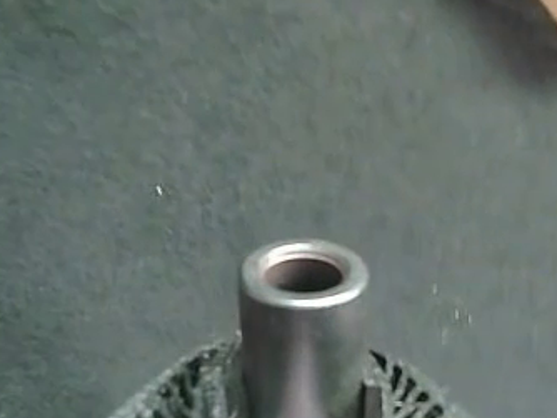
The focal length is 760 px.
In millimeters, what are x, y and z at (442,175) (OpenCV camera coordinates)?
(58, -12, 266)

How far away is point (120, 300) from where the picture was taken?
23.9 centimetres

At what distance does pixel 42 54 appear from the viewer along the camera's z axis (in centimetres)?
23.6

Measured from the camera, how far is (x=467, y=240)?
0.27 meters

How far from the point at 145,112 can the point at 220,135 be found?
0.081 ft

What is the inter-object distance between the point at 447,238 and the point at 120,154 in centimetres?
11.5

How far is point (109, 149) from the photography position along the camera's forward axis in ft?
0.79

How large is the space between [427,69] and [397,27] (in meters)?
0.02

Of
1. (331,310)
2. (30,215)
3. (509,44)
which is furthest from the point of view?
(509,44)

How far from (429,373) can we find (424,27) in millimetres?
122

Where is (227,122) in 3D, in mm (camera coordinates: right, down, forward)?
(-16, -28, 249)

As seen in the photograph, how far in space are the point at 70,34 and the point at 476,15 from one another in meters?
0.14

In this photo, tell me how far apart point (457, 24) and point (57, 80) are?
13.8cm

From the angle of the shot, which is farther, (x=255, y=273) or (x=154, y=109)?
(x=154, y=109)

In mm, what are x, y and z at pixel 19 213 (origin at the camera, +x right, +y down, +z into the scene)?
(-78, 2, 233)

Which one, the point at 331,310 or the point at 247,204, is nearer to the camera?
the point at 331,310

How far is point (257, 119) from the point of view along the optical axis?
0.25 m

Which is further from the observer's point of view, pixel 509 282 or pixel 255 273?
pixel 509 282

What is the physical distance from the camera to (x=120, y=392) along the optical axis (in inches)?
9.34

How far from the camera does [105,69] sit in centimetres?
24.1

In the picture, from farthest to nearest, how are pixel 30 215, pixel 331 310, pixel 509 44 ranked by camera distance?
pixel 509 44 → pixel 30 215 → pixel 331 310

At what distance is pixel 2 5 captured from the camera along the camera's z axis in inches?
9.23

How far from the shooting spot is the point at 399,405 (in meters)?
0.11
